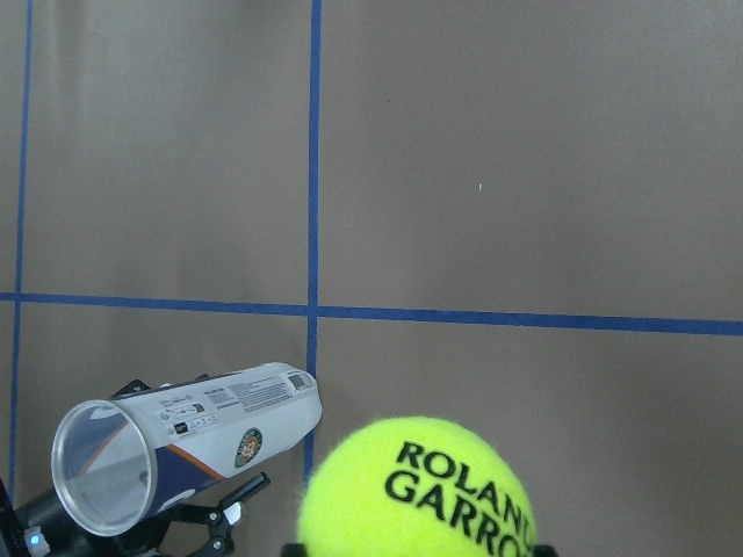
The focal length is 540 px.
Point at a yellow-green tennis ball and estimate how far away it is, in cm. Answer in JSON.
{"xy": [413, 486], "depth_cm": 13.4}
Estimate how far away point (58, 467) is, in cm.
34.1
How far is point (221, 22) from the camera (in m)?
0.542
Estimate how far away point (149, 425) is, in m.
0.328
